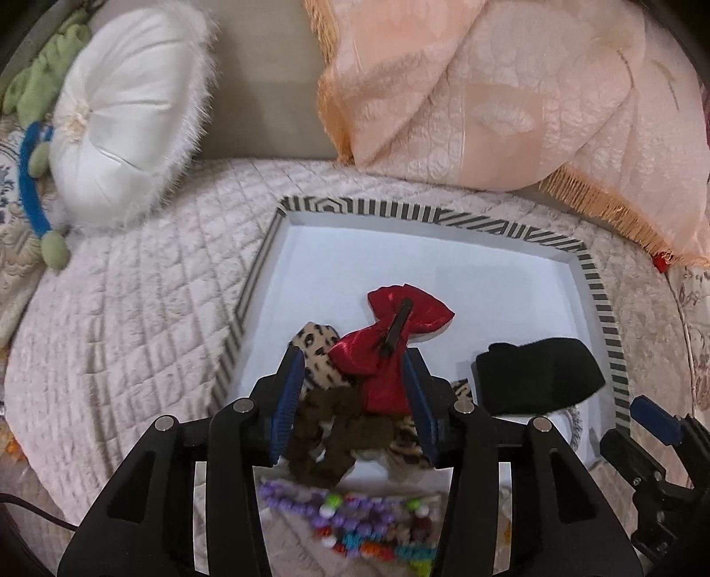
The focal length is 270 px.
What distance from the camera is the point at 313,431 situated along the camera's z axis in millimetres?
131

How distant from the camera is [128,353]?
195mm

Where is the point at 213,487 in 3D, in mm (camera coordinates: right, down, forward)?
(-32, 45, 45)

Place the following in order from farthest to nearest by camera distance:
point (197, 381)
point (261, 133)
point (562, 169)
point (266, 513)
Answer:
point (261, 133) > point (562, 169) > point (197, 381) > point (266, 513)

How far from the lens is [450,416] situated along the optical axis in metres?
0.073

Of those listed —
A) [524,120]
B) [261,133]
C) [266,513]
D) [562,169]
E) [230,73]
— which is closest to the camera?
[266,513]

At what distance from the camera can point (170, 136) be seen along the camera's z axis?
0.237m

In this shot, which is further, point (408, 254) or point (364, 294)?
point (408, 254)

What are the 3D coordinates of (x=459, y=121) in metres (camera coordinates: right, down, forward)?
(0.128, -0.201, 0.261)

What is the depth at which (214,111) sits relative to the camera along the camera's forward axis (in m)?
0.325

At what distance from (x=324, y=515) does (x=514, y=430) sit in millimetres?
132

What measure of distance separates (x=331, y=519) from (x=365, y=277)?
191mm

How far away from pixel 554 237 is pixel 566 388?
0.160 metres

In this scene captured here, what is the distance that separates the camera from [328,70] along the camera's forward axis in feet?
0.737

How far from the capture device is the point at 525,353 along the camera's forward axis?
16.6cm

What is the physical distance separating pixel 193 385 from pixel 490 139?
394mm

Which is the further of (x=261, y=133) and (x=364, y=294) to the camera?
(x=261, y=133)

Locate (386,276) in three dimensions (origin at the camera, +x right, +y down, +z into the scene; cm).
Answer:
(3.0, -1.3, 23.6)

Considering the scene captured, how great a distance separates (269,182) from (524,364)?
0.346 m

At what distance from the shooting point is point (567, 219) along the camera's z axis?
29.8 centimetres

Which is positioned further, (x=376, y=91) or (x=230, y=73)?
(x=230, y=73)

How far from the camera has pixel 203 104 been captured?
0.240 metres

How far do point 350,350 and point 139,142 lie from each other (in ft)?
1.101
